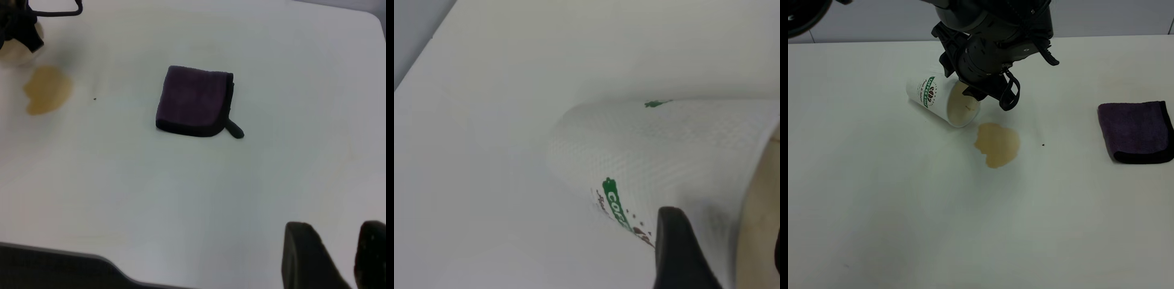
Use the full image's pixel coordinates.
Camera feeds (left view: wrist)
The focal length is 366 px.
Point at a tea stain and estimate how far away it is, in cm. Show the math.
Position in the image: (47, 90)
Edges: (24, 92), (72, 84)
Span in the image = sqrt((72 - 24)^2 + (92 - 84)^2) = 49 px
Actual span: about 7.4 cm
Distance from the camera = focal length * actual span / span in the image = 366 * 7.4 / 49 = 55.3 cm
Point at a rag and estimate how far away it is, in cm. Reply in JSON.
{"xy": [193, 102], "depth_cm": 57.8}
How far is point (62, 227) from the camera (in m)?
0.471
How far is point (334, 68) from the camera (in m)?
0.664
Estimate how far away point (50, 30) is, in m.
0.659
